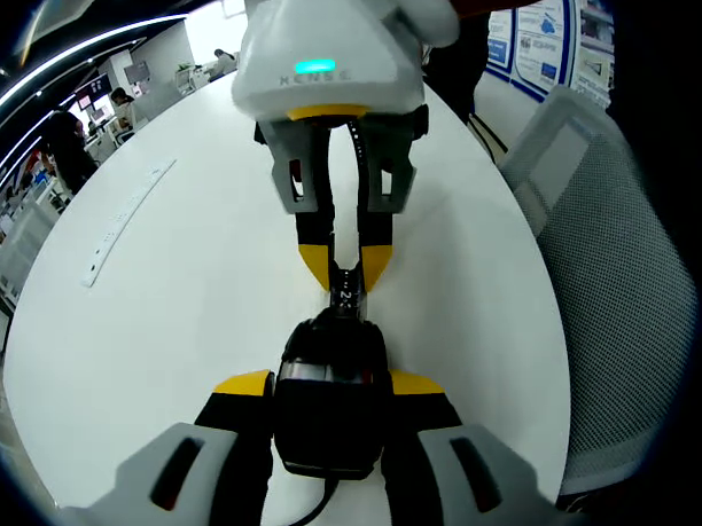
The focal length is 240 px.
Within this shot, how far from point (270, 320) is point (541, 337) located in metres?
0.234

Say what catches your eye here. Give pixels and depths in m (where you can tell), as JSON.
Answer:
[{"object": "blade", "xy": [345, 295], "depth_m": 0.177}, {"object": "long white power strip", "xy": [125, 219]}, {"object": "white table", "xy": [188, 315], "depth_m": 0.176}, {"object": "black tape measure", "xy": [329, 399], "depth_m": 0.073}, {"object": "green light", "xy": [316, 67], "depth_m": 0.049}, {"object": "grey mesh chair", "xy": [618, 305]}]

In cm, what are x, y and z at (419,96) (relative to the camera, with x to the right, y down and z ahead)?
(2.4, -5.6, 6.5)

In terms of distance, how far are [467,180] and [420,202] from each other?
92mm

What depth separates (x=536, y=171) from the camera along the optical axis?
257 millimetres

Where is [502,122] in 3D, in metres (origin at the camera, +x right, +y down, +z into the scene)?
(1.599, -1.456, 1.831)

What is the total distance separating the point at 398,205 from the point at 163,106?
5.744 ft

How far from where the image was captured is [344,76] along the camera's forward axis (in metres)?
0.050

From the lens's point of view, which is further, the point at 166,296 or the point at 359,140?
the point at 166,296

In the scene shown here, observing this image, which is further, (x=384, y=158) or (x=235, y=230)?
(x=235, y=230)

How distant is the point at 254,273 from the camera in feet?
0.660

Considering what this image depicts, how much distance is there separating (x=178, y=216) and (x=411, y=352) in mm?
310

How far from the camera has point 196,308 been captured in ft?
0.591

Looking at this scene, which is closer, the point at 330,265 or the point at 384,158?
the point at 384,158

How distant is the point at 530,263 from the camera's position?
0.202m

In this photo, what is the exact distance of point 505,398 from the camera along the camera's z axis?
0.134 metres

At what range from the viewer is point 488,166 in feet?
0.984

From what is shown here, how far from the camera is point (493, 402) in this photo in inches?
5.24
